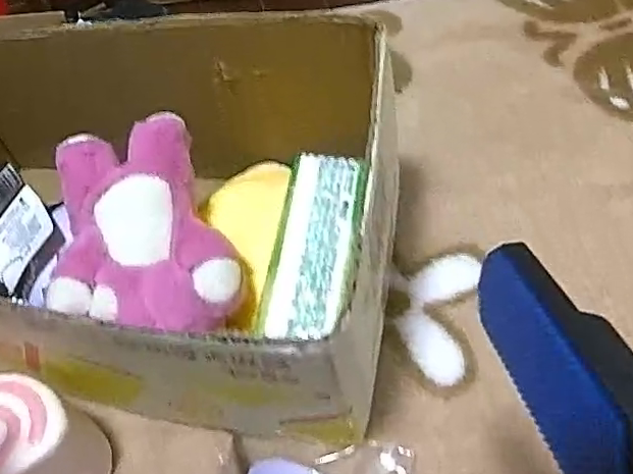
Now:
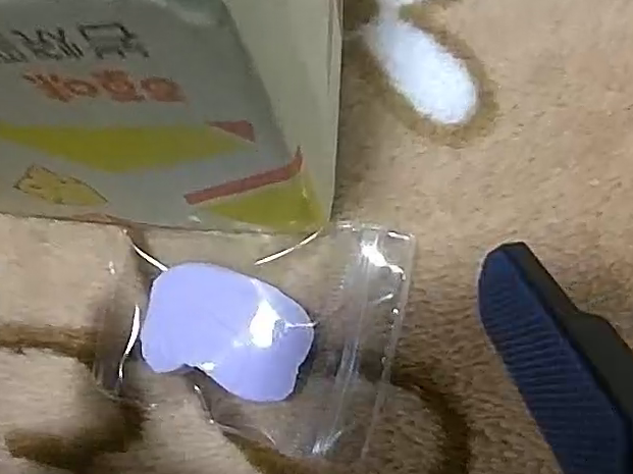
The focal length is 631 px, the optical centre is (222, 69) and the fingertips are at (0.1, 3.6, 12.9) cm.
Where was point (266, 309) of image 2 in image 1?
out of view
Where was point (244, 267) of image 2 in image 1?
[307, 463]
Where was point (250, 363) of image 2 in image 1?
out of view
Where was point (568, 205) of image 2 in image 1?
[515, 438]
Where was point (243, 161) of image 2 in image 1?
[319, 409]
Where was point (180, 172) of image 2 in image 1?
[282, 410]
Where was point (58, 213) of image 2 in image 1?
[187, 421]
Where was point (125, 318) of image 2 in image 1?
out of view
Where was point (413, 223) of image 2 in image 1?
[415, 444]
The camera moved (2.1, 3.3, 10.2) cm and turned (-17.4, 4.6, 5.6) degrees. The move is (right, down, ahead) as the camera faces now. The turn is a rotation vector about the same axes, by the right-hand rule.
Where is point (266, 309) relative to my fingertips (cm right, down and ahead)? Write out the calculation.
Same point in image 1: out of view, so can't triangulate
Estimated depth ≈ 13.7 cm
Right of the camera ≈ 1.0 cm
Down from the camera ≈ 5.5 cm
From the fingertips = (right, down, depth) - fingertips = (1.0, 5.5, 13.7) - (0.1, 3.6, 12.9) = (0.9, 1.9, 0.8) cm
If I closed now, would that point be between the fingertips? no
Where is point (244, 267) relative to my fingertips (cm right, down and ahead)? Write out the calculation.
Same point in image 1: (307, 463)
Lens distortion: too large to triangulate
Estimated depth ≈ 15.5 cm
Right of the camera ≈ 0.5 cm
Down from the camera ≈ 5.1 cm
From the fingertips = (right, down, depth) - fingertips = (0.5, 5.1, 15.5) - (0.1, 3.6, 12.9) = (0.4, 1.5, 2.6) cm
If I closed now, would that point be between the fingertips? no
